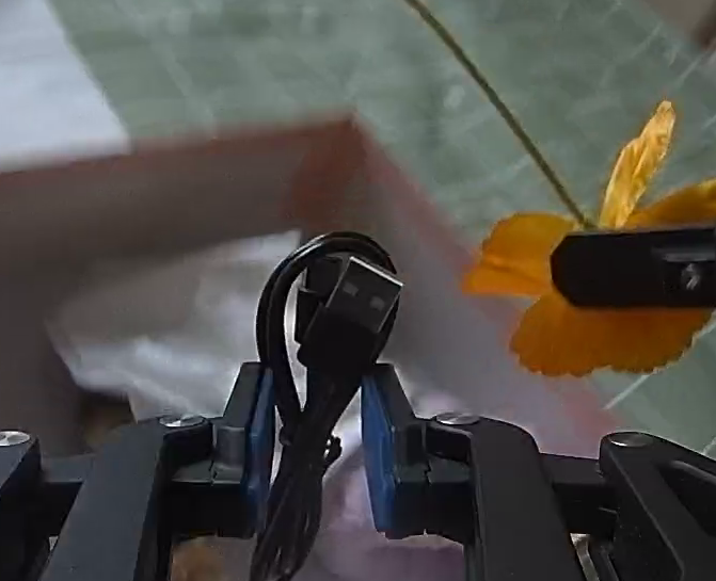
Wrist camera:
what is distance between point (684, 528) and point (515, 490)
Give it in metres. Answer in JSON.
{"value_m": 0.020}

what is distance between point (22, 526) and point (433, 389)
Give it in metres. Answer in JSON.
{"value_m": 0.260}

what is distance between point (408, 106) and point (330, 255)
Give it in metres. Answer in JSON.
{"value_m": 0.343}

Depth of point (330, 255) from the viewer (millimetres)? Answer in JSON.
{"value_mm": 151}

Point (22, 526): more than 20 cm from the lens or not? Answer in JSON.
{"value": false}

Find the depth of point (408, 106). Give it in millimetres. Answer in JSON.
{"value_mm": 475}

